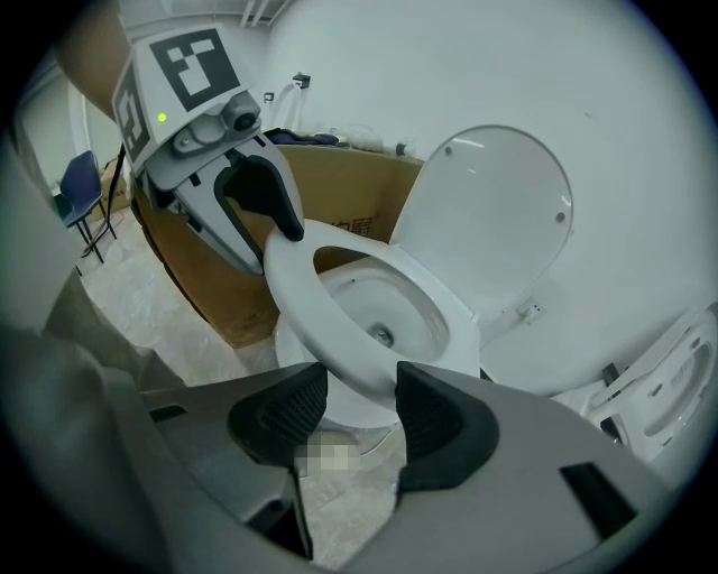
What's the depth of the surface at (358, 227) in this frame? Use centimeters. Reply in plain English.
The surface at (358, 227) sits about 53.3 cm away.
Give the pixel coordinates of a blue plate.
No blue plate in view, so I can't say.
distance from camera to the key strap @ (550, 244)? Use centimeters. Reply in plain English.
I can't see the key strap here.
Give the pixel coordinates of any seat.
(336, 326)
